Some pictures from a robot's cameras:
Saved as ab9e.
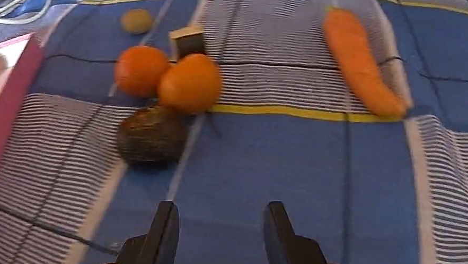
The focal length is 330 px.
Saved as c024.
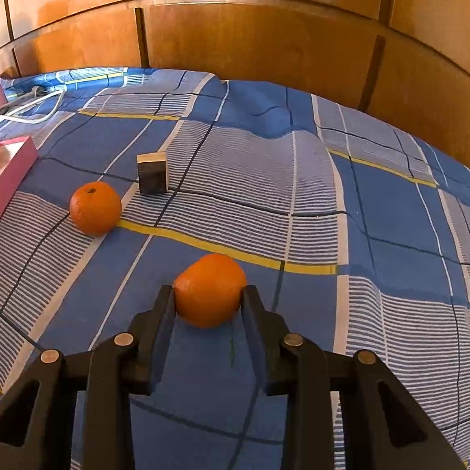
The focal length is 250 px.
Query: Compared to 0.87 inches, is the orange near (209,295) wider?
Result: Yes.
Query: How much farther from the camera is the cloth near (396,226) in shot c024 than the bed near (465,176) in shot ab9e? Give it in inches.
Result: 1.3 inches.
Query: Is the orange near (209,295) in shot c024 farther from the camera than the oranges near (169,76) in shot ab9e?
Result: No.
